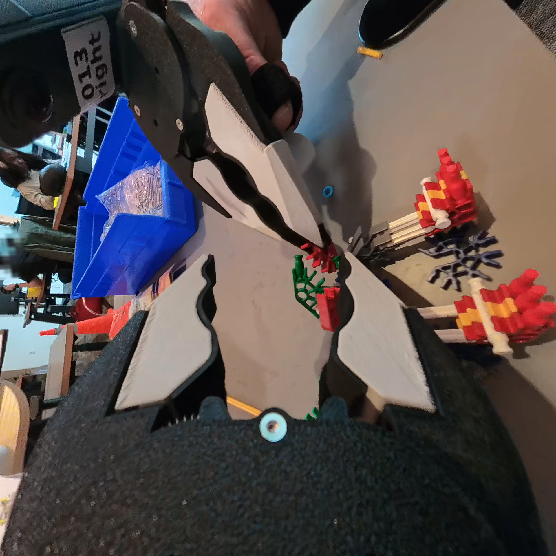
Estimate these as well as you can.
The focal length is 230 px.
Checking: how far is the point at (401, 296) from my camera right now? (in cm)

15.2 cm, roughly.

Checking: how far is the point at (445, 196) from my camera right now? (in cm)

11.6 cm, roughly.

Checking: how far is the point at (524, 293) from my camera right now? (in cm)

9.7 cm, roughly.

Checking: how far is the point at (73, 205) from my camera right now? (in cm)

197.3 cm, roughly.

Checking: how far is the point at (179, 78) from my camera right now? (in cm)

11.8 cm, roughly.

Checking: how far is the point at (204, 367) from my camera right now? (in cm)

6.8 cm, roughly.

